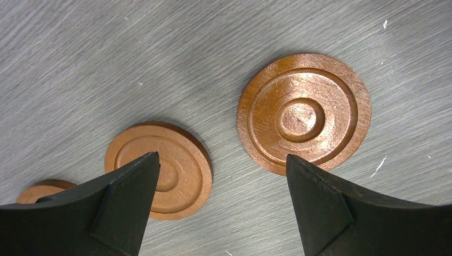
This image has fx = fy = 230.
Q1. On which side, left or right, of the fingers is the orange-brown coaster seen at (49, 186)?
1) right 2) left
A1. 2

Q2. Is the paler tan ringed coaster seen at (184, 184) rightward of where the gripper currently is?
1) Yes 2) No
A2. 2

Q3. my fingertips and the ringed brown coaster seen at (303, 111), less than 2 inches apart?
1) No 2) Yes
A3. 1

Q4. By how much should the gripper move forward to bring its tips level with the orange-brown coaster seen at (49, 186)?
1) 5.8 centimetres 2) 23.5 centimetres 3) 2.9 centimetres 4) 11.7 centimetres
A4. 3

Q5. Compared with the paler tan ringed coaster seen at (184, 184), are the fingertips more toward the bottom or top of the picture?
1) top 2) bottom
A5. 1

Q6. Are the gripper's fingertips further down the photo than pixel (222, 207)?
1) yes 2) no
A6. 2

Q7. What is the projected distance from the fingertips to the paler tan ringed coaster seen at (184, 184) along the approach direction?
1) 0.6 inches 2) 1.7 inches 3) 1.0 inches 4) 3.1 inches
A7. 3

